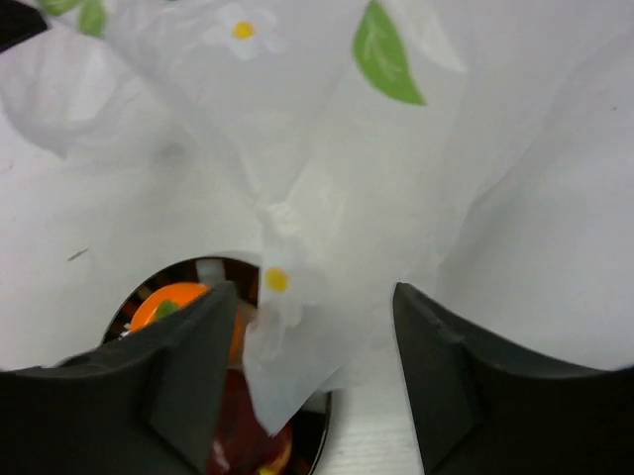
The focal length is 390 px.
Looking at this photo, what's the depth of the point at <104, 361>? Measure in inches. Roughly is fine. 3 inches.
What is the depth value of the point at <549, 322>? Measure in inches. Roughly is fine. 11 inches.
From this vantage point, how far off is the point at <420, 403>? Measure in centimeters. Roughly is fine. 11 centimeters.
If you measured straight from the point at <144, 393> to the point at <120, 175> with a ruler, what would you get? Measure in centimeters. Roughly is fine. 39 centimeters.
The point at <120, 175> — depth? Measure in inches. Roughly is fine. 16 inches.
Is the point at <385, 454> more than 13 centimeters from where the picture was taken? Yes.
